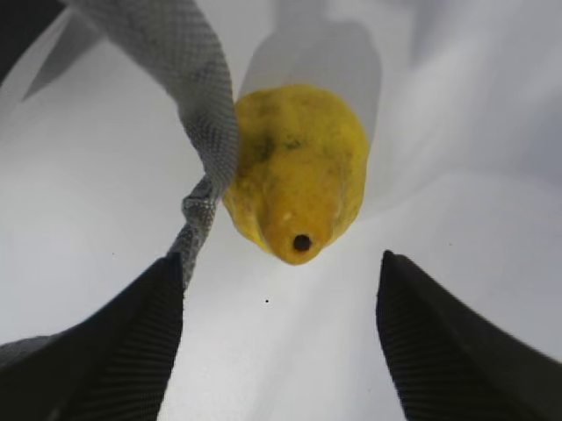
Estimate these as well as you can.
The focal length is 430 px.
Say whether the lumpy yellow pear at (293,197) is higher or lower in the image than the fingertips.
In the image, the lumpy yellow pear at (293,197) appears higher than the fingertips.
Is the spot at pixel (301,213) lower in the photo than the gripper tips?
No.
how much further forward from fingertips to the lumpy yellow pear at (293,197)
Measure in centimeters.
2.9 cm from the fingertips.
